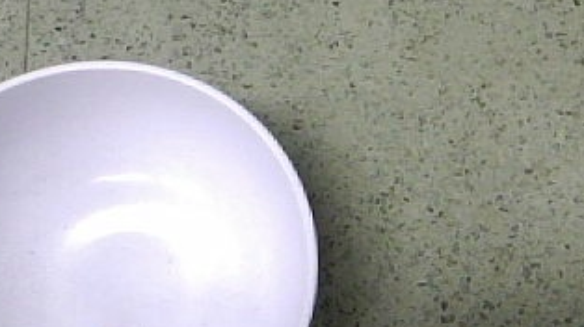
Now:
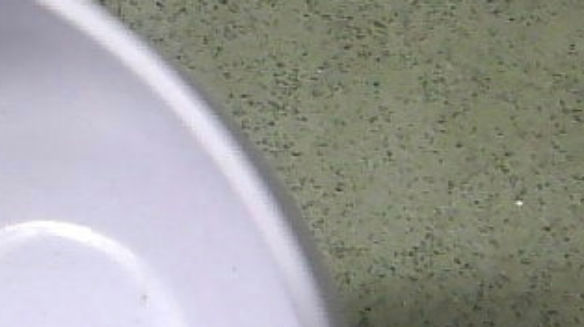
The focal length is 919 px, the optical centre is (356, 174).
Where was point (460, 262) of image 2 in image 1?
[437, 211]
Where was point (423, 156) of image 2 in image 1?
[390, 88]
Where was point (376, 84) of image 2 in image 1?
[336, 3]
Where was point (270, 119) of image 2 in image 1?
[216, 45]
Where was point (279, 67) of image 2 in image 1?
out of view
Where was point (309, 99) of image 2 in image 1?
[260, 21]
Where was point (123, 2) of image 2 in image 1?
out of view
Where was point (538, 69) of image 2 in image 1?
out of view
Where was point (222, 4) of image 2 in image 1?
out of view
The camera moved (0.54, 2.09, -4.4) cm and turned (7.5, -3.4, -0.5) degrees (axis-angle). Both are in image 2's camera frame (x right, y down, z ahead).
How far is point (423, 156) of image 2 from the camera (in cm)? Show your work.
Match in image 1: (390, 88)
Lens distortion: small
With the camera's turn undone = (390, 88) rotated by (-7.5, 3.4, 0.5) degrees = (445, 209)
Disparity in y = 209 - 156 = 53 px
Pixels from centre = 209 - 174 = 35 px
Depth = (focal length × move down - pixels from centre × move ahead) / disparity = (919 × 2.09 - 35 × (-4.4)) / 53 = (1920.71 - (-154)) / 53 = 2074.71 / 53 = 39.1 cm
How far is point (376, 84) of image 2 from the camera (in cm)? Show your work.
Match in image 1: (336, 3)
Lens distortion: small
With the camera's turn undone = (336, 3) rotated by (-7.5, 3.4, 0.5) degrees = (391, 125)
Disparity in y = 125 - 84 = 41 px
Pixels from centre = 125 - 174 = -49 px
Depth = (focal length × move down - pixels from centre × move ahead) / disparity = (919 × 2.09 - (-49) × (-4.4)) / 41 = (1920.71 - 215.6) / 41 = 1705.11 / 41 = 41.6 cm
